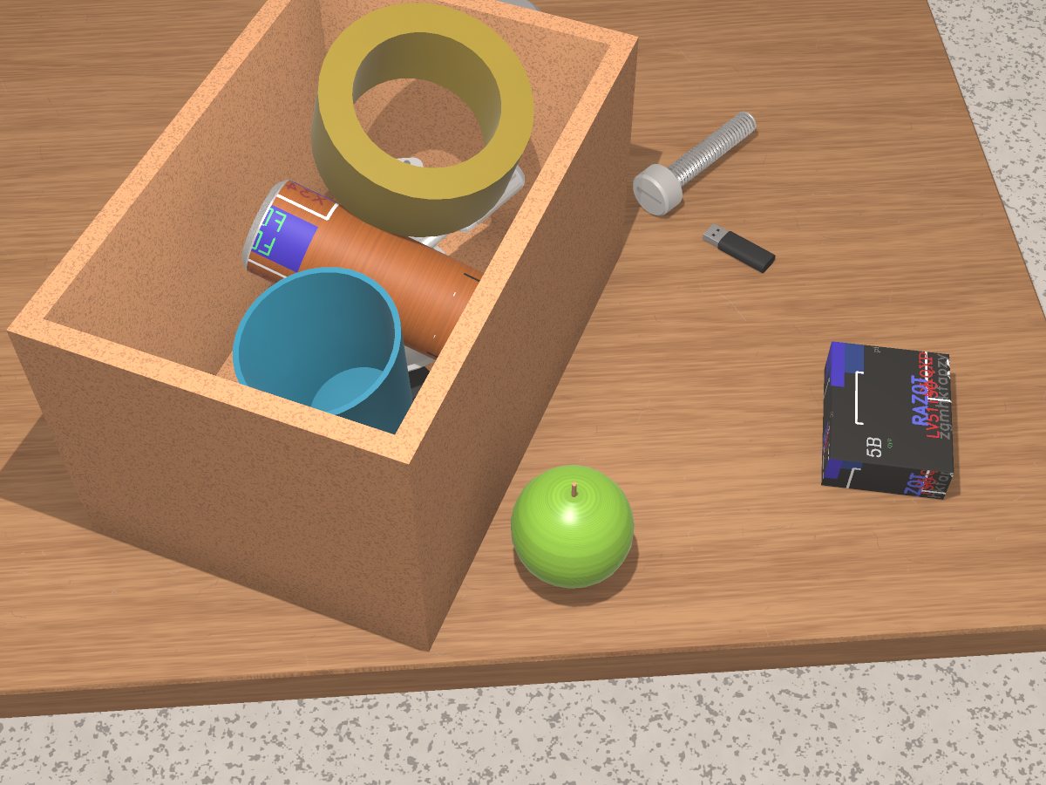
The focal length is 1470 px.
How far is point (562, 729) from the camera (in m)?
1.567
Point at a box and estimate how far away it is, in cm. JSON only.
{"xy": [887, 420], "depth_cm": 81.3}
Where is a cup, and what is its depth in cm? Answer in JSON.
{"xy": [328, 347], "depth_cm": 76.2}
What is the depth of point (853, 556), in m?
0.792
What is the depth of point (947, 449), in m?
0.801
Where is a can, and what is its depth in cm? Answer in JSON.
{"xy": [357, 245], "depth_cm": 75.7}
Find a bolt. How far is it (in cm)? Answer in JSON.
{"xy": [670, 180], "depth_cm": 92.6}
